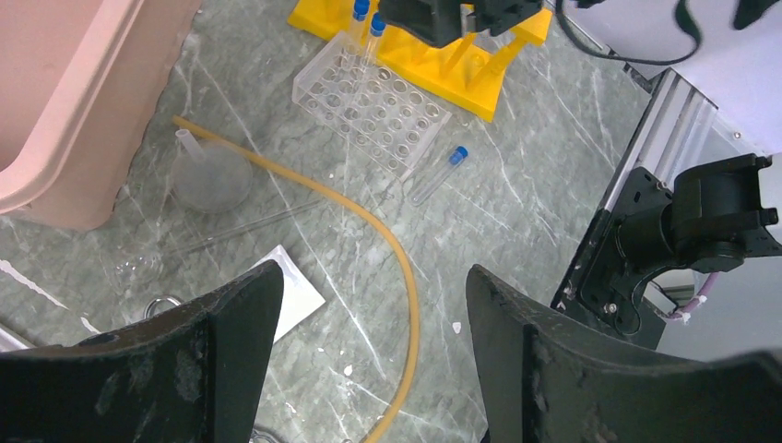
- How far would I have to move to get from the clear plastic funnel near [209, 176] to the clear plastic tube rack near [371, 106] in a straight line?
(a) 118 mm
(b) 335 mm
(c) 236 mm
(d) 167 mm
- (d) 167 mm
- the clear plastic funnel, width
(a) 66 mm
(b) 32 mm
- (a) 66 mm
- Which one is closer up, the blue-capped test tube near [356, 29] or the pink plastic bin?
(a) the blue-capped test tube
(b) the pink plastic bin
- (b) the pink plastic bin
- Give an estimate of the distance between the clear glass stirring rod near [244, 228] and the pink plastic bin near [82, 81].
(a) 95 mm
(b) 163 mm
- (b) 163 mm
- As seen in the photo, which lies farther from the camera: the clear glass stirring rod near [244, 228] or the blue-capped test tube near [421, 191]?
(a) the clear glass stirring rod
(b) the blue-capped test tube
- (b) the blue-capped test tube
